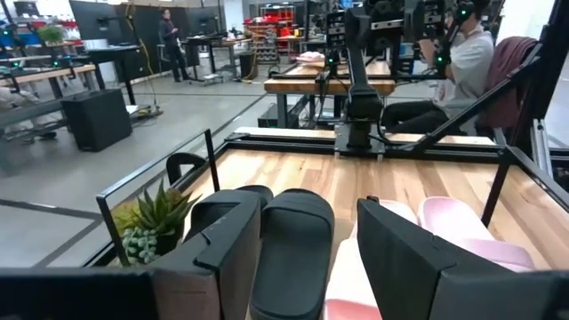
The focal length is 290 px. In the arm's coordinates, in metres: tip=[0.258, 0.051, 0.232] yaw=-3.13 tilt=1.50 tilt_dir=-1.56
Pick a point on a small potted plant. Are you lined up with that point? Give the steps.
Small potted plant: at (148, 218)
Where the gripper would land, going straight down: below the image
Error right in the image ≈ -0.209 m
Error up in the image ≈ 0.239 m
Image right, in the arm's axes = (cos(yaw), sin(yaw)) = (cos(-3.13), sin(-3.13)) = (-1.000, -0.012)
Image up, in the arm's axes = (-sin(yaw), cos(yaw)) = (0.012, -1.000)
Move = error right · image right + error up · image up = -0.209 · (-1.000, -0.012) + 0.239 · (0.012, -1.000) = (0.212, -0.236) m
Target = tip + move = (0.258, 0.051) + (0.212, -0.236) = (0.470, -0.185) m
Length of the move = √(0.212² + (-0.236)²) = 0.317 m
Lined up (within 0.02 m)? 0.317 ≥ 0.02, so no
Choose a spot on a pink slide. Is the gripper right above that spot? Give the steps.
Pink slide: at (449, 219)
Where the gripper would land, going straight down: below the image
Error right in the image ≈ 0.199 m
Error up in the image ≈ 0.227 m
Image right, in the arm's axes = (cos(yaw), sin(yaw)) = (cos(-3.13), sin(-3.13)) = (-1.000, -0.012)
Image up, in the arm's axes = (-sin(yaw), cos(yaw)) = (0.012, -1.000)
Move = error right · image right + error up · image up = 0.199 · (-1.000, -0.012) + 0.227 · (0.012, -1.000) = (-0.196, -0.229) m
Target = tip + move = (0.258, 0.051) + (-0.196, -0.229) = (0.062, -0.178) m
Length of the move = √((-0.196)² + (-0.229)²) = 0.301 m
Lined up (within 0.02 m)? 0.301 ≥ 0.02, so no
